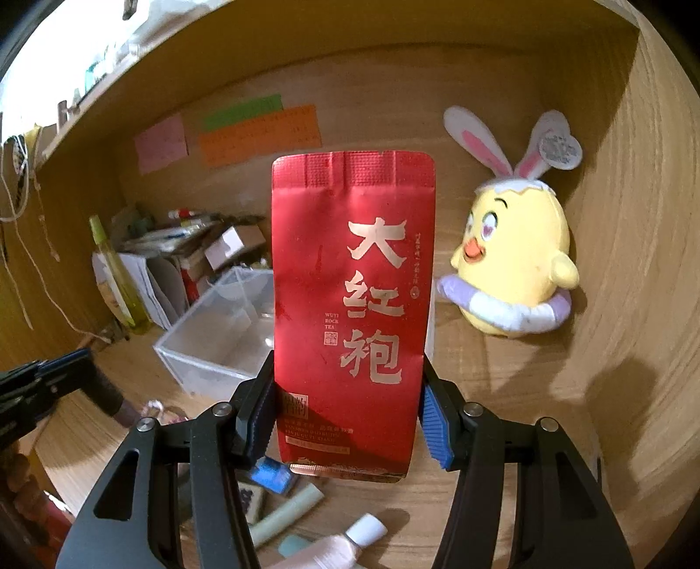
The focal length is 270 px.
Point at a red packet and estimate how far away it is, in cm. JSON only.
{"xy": [353, 218], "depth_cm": 7.9}
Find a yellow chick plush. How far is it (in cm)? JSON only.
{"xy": [514, 279], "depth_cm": 21.7}
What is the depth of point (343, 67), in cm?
26.3
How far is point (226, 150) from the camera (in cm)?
35.5
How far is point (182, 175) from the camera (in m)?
0.388
